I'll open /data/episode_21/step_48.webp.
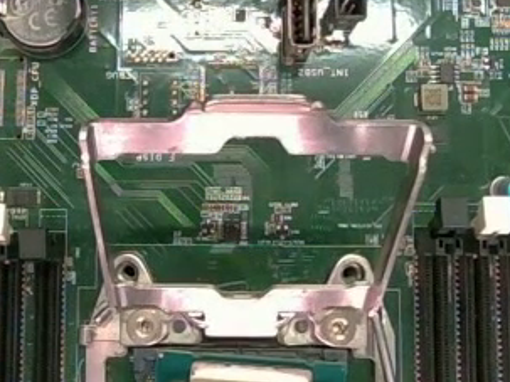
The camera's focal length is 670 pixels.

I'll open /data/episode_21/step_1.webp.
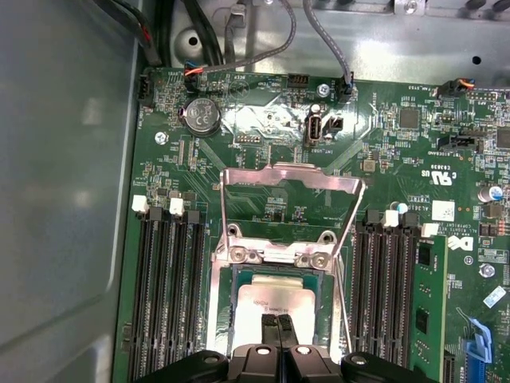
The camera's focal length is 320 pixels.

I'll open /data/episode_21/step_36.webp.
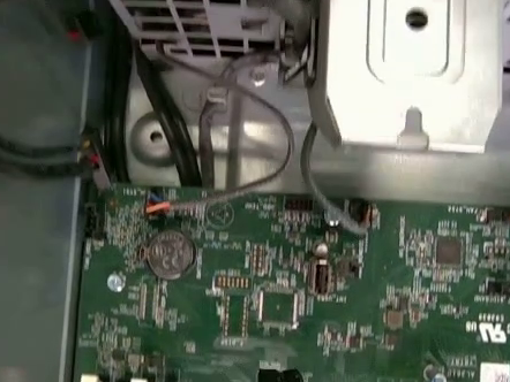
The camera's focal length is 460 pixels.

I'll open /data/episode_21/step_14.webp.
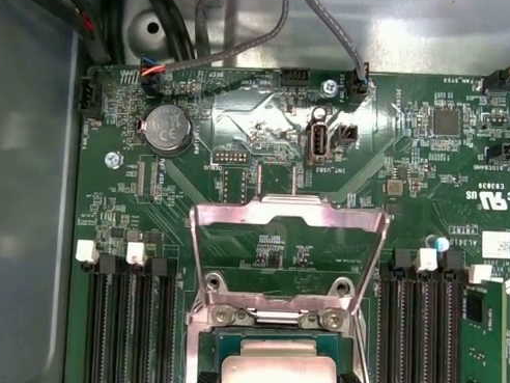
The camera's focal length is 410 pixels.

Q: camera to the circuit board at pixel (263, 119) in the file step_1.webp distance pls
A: 18.8 centimeters.
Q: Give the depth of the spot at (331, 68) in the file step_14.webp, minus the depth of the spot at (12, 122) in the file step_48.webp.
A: 3.1 centimeters.
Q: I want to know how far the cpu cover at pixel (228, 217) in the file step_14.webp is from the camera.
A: 12.8 centimeters.
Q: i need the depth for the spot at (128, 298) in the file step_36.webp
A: 20.1 centimeters.
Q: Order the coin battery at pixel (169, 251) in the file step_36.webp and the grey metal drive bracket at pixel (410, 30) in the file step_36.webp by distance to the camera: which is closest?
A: The grey metal drive bracket.
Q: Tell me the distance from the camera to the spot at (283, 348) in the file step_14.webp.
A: 15.0 centimeters.
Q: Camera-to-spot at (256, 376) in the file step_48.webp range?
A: 15.6 centimeters.
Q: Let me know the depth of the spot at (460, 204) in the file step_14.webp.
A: 17.9 centimeters.
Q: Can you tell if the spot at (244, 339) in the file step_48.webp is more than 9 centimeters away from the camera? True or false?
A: True.
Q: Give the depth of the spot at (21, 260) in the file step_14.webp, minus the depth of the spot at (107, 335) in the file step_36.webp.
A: -5.6 centimeters.
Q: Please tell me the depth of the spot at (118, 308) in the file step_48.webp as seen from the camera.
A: 15.8 centimeters.
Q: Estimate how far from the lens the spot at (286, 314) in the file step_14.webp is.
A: 16.7 centimeters.
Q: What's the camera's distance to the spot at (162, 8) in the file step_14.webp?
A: 20.3 centimeters.
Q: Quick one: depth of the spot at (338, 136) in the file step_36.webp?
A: 12.5 centimeters.
